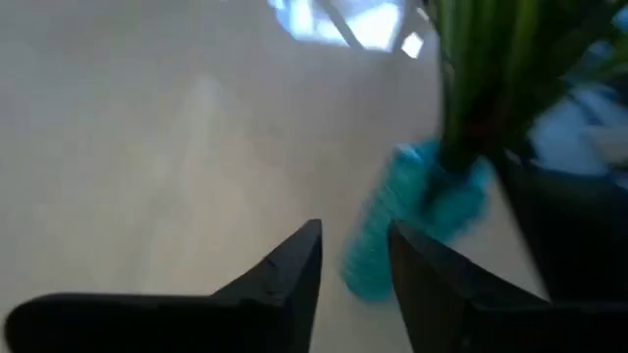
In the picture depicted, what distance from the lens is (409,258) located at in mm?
84

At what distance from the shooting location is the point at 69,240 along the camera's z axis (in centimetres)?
23.4

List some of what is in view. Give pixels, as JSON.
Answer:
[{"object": "teal vase", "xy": [412, 212]}]

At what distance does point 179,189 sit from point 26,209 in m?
0.110

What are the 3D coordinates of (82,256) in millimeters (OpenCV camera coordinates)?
(-170, 56, 229)

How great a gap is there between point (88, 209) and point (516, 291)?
29.2 cm

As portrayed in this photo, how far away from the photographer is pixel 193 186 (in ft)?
0.926

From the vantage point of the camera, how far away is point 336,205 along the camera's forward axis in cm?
29.6

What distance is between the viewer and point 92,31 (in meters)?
0.396

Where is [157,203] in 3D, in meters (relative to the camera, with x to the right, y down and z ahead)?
(-0.134, 0.020, 0.266)

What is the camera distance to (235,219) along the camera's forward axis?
26.9cm

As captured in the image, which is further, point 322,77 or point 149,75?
point 322,77

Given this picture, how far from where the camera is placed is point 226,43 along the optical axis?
43.0 centimetres

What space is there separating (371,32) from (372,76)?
12.9 centimetres

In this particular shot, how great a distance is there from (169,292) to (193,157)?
0.128 m

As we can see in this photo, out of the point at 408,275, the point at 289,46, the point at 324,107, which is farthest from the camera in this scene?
the point at 289,46

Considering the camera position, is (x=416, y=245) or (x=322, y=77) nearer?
(x=416, y=245)

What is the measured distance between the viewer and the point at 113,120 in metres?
0.314
